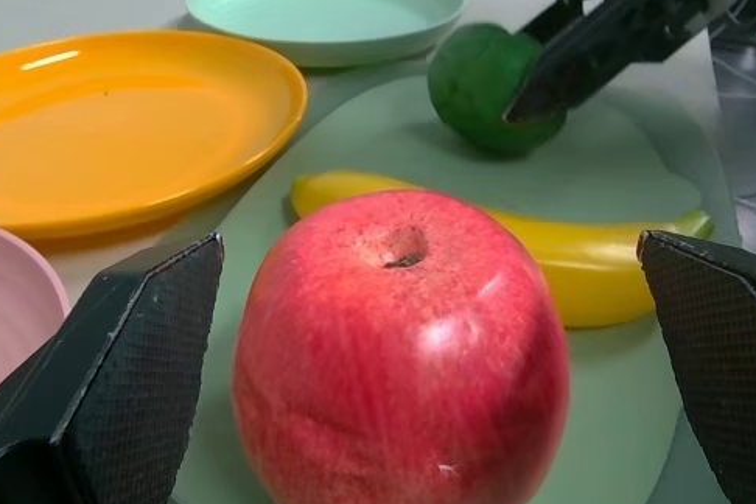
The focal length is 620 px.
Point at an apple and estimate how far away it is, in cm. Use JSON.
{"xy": [402, 377], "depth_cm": 10.0}
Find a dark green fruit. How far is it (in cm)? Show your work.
Pixel: (478, 69)
Edges: (469, 27), (515, 154)
Apparent span = √((515 − 469)² + (154 − 27)²) = 135 px
Actual span ≈ 5.9 cm
Depth = focal length × actual span / apparent span = 620 × 5.9 / 135 = 27.1 cm
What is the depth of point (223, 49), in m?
0.341
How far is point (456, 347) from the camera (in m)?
0.101
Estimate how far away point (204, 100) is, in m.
0.322
